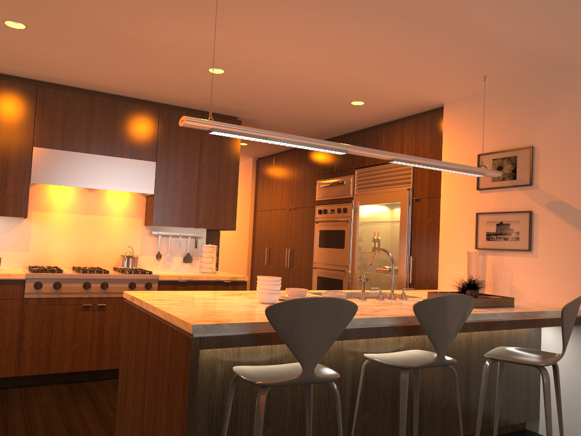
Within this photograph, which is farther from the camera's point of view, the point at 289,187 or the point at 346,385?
the point at 289,187

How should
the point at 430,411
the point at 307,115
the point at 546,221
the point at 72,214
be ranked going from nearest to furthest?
1. the point at 430,411
2. the point at 546,221
3. the point at 72,214
4. the point at 307,115

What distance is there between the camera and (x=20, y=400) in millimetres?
3735

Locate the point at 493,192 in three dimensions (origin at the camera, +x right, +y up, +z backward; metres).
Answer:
(1.62, 0.21, -4.03)

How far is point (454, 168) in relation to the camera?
11.7ft

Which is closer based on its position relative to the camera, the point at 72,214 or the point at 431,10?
the point at 431,10

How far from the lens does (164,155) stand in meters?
4.97

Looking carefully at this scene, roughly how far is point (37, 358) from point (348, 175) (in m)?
3.60

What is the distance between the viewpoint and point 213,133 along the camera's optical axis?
273cm

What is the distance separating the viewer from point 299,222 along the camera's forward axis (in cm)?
667

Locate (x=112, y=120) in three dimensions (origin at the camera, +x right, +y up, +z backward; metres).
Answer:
(-1.67, 0.92, -4.73)

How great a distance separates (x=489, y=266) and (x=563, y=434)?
4.53 ft

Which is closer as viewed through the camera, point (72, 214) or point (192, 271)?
point (72, 214)

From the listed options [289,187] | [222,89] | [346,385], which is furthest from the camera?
[289,187]

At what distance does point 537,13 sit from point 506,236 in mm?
1697

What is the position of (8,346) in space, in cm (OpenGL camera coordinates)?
(-222, -101, -397)

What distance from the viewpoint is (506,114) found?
3967 millimetres

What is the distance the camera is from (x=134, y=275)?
4.43 meters

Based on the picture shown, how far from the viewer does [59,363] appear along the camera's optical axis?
4.15 meters

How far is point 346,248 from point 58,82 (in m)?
3.36

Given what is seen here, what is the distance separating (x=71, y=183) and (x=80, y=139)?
41 cm

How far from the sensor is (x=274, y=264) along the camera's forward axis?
7.19m

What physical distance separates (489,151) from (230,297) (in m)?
2.47
